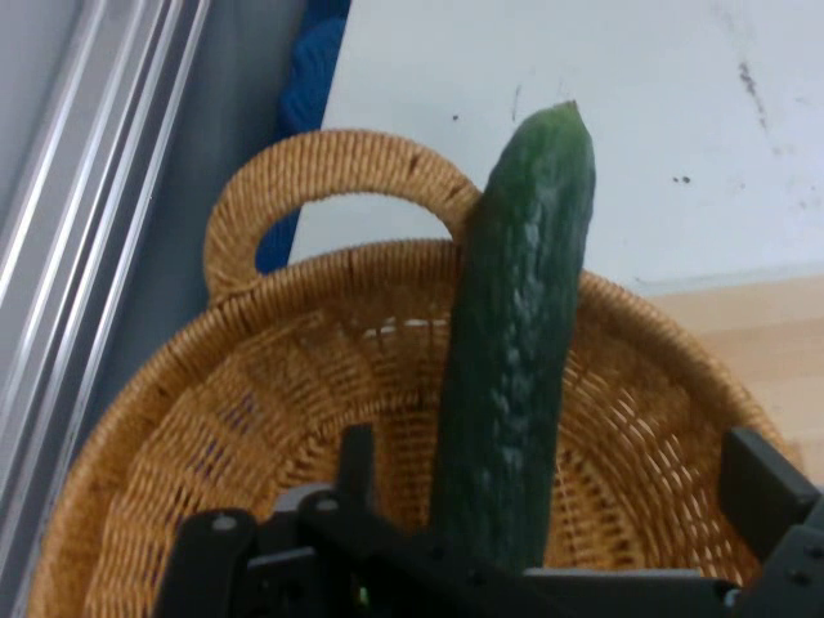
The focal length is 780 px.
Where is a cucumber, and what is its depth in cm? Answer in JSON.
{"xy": [516, 296], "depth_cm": 23.4}
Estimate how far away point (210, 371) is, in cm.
30.4
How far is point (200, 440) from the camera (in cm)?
31.1
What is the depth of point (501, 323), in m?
0.23
